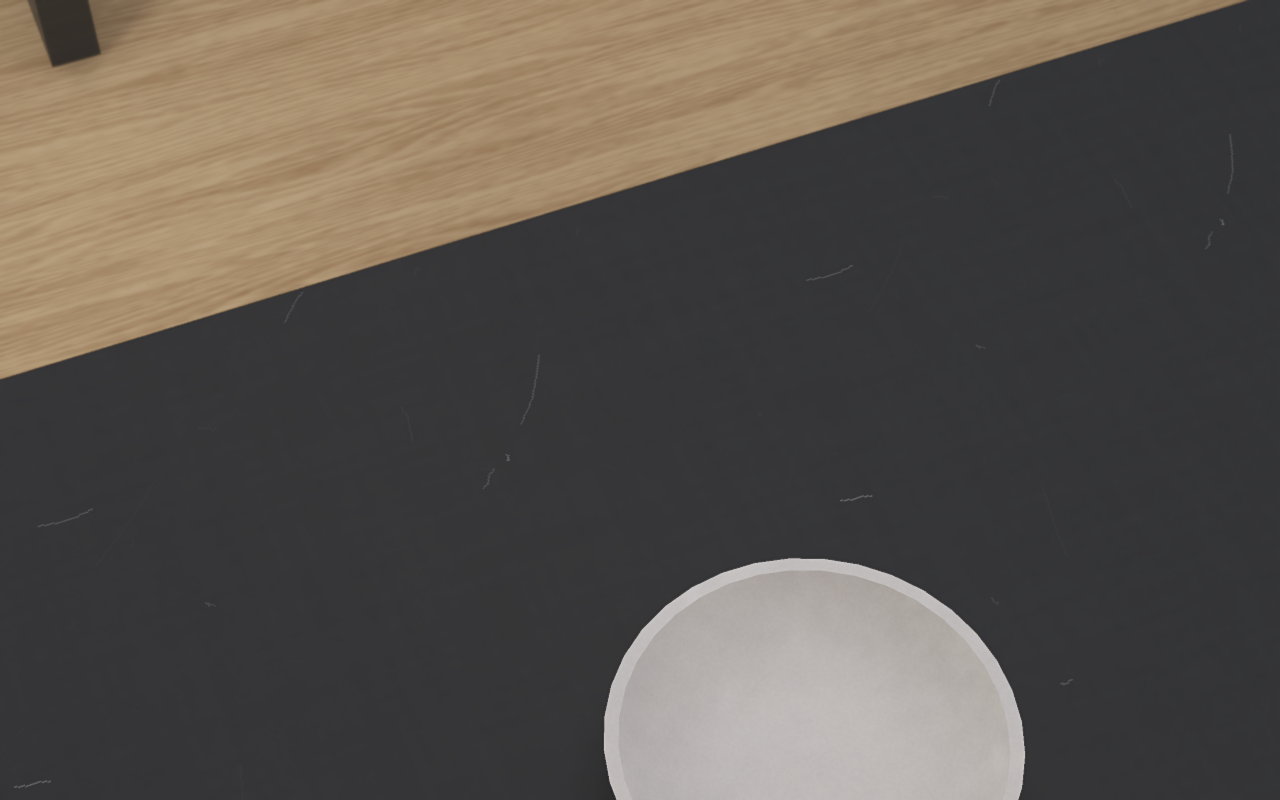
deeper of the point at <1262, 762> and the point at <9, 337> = point at <9, 337>
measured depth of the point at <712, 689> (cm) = 50.7
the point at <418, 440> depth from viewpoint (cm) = 55.3
